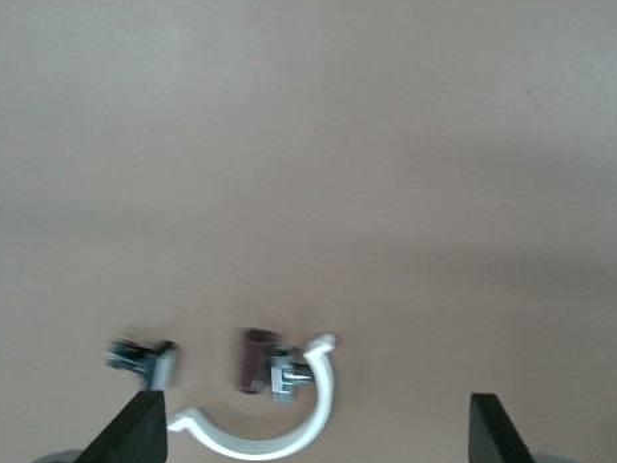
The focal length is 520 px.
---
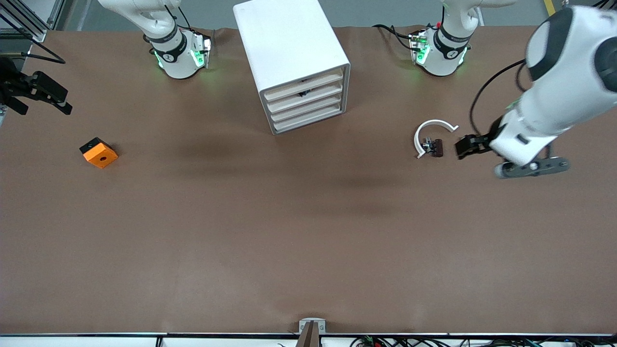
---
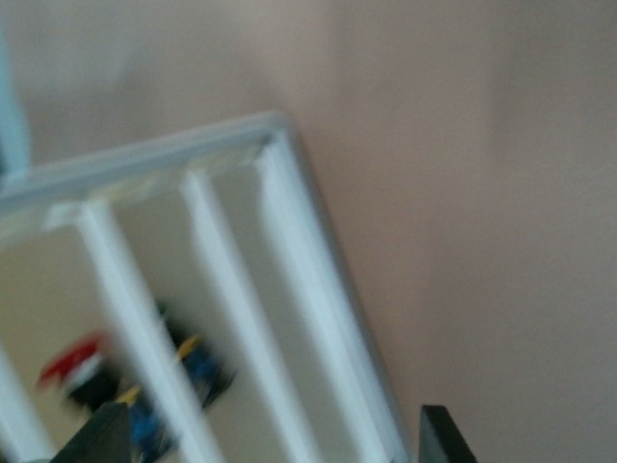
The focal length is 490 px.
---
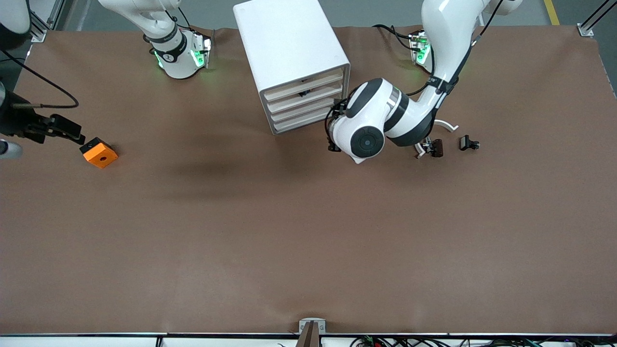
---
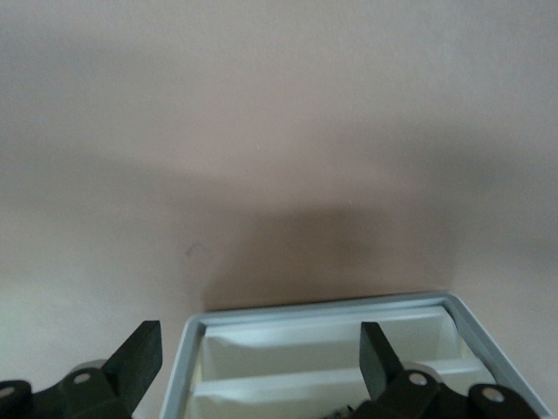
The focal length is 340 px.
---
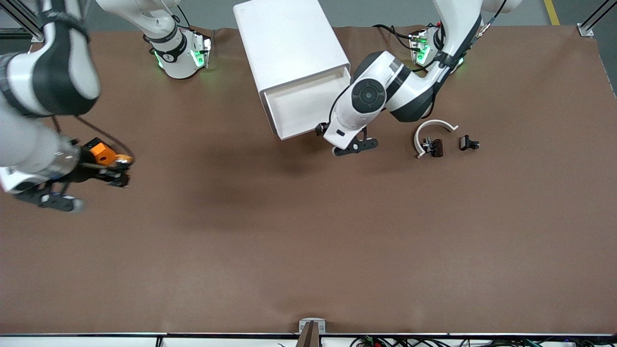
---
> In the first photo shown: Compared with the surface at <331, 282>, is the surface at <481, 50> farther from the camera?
Nope.
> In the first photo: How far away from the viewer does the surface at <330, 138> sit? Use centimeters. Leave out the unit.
48.5
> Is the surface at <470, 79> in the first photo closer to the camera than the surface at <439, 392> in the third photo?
Nope.
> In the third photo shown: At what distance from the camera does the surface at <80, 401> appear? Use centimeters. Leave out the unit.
25.2
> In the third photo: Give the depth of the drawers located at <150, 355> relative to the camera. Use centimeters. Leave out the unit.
23.9
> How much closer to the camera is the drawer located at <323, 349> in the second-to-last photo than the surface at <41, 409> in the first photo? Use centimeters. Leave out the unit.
23.5
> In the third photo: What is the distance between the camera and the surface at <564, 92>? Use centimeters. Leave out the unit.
23.7
